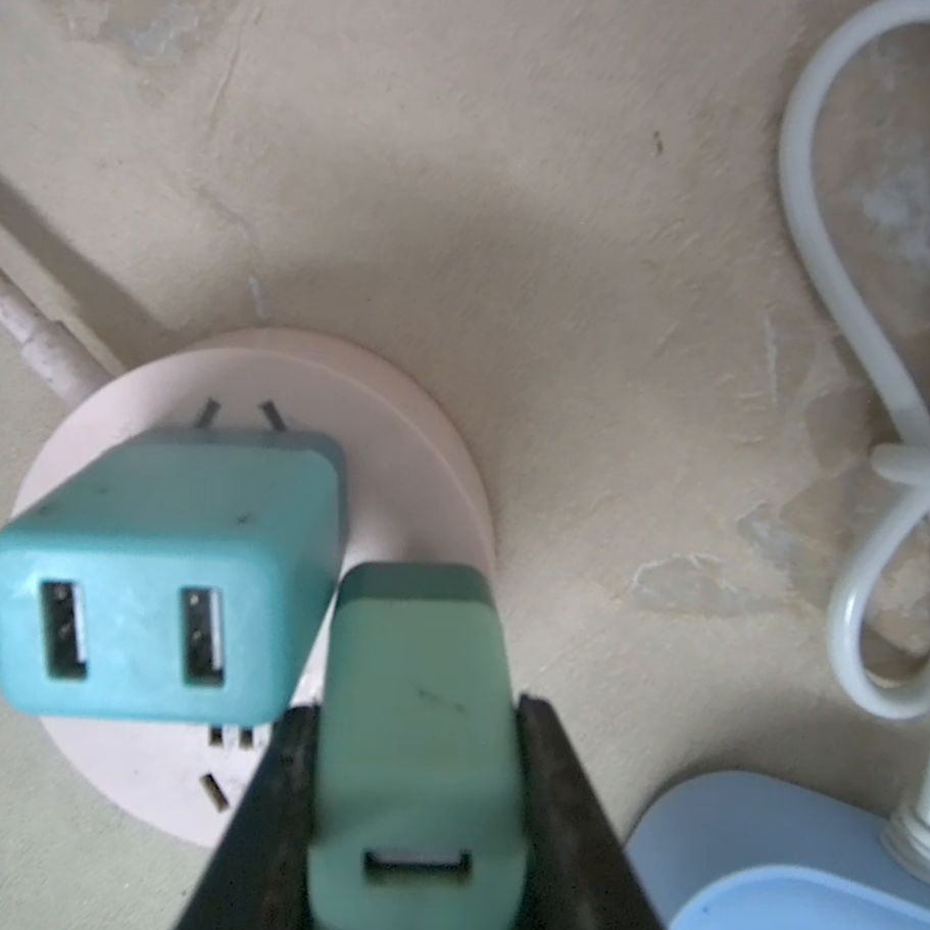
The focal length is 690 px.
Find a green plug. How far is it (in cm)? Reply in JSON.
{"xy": [421, 808], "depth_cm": 7.6}
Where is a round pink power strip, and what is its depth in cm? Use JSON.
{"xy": [169, 773], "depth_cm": 14.2}
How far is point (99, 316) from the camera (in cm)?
15.9
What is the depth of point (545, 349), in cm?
15.3
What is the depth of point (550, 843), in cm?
7.1
